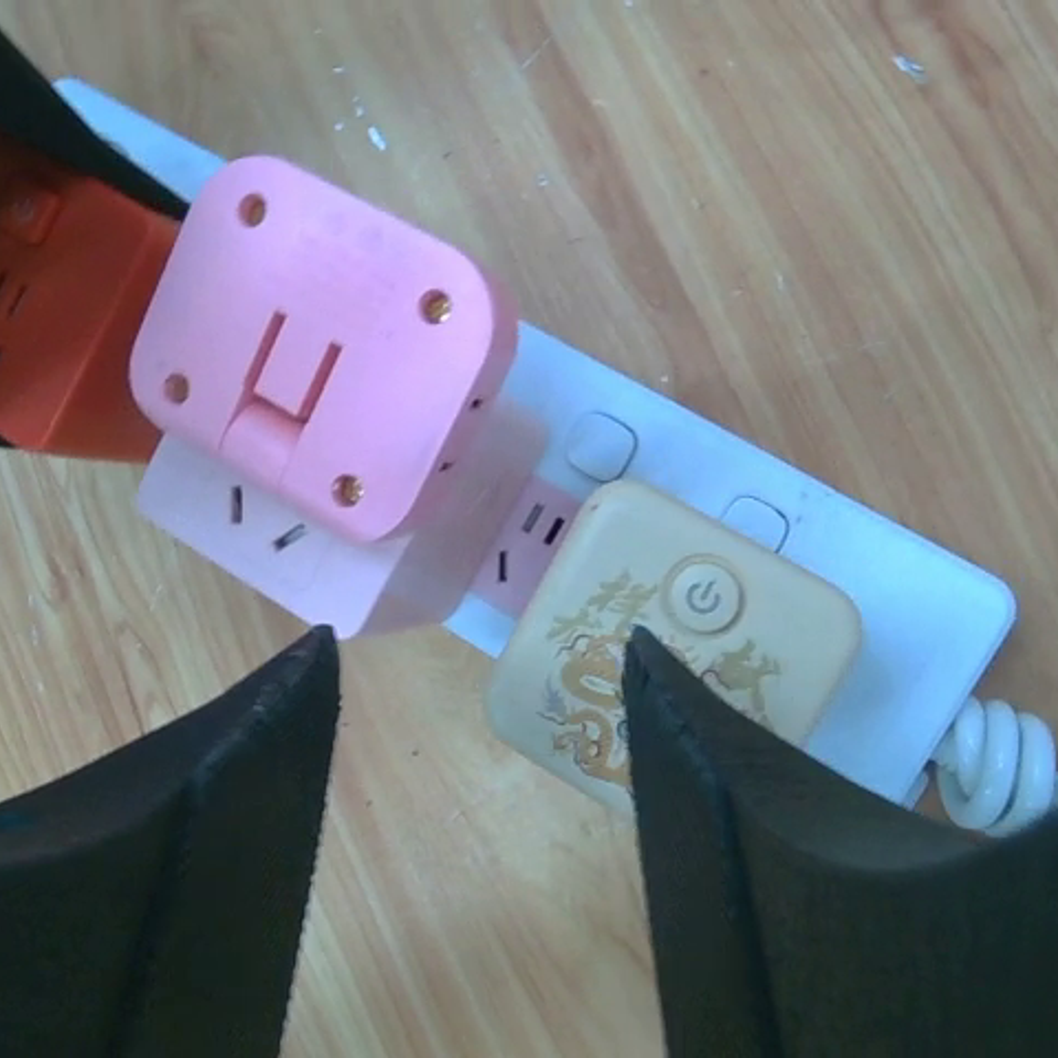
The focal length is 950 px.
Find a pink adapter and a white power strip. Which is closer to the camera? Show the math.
Pink adapter: pixel (322, 358), depth ≈ 16.9 cm
White power strip: pixel (933, 600), depth ≈ 21.7 cm
Depths: 16.9 < 21.7
Closer: pink adapter
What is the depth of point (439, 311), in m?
0.167
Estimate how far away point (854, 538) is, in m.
0.223
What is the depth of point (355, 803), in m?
0.277
